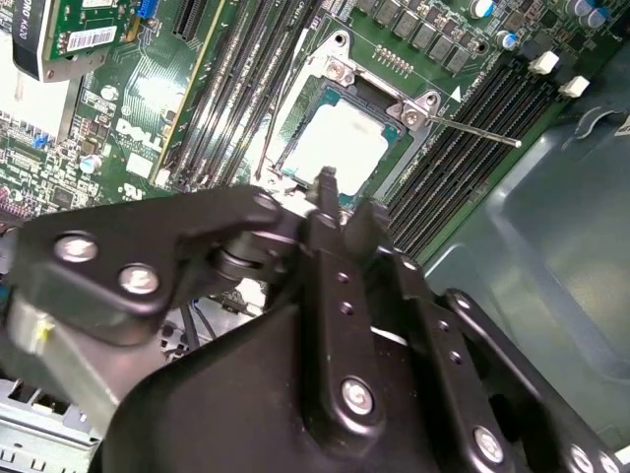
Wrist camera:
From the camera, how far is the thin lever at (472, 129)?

20.4 centimetres.

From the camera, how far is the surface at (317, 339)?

7.1 centimetres.

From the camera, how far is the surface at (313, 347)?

7.1 centimetres.

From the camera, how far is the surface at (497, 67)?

19.3 centimetres.

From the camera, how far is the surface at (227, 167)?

22.3 centimetres.

